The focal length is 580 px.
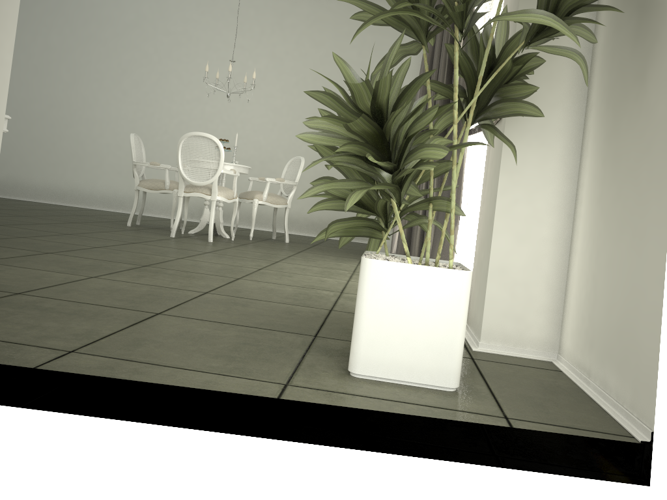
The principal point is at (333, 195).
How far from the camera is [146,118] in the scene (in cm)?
910

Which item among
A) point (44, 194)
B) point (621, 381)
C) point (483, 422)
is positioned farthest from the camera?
point (44, 194)

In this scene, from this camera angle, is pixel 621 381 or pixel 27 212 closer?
pixel 621 381

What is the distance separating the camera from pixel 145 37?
915cm

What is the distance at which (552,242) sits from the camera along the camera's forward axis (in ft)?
7.40

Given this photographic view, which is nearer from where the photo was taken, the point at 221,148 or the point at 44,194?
the point at 221,148

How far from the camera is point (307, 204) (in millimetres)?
8810

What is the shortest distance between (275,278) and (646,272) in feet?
7.91

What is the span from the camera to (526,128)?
228 cm

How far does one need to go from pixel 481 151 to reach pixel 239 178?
5.08 meters

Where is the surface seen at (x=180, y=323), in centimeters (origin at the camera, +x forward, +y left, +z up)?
(211, 56, -47)

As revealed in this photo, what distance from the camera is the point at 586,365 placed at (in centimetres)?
193

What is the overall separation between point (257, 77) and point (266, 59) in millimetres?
317

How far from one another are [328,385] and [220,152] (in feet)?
14.1

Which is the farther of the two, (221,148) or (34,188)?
(34,188)

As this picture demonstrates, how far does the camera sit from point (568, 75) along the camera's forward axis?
89.3 inches

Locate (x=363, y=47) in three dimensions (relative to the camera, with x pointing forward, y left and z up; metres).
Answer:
(8.80, -0.46, 2.27)

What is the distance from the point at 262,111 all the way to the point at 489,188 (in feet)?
22.3

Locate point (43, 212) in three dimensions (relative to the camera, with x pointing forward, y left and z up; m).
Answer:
(7.00, 3.53, -0.21)

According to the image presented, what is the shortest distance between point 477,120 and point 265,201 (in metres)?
4.81

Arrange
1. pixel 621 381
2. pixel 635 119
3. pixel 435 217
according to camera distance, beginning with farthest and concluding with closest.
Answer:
pixel 435 217 > pixel 635 119 > pixel 621 381

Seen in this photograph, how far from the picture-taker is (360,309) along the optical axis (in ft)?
5.58

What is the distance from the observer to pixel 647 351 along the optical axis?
4.97ft
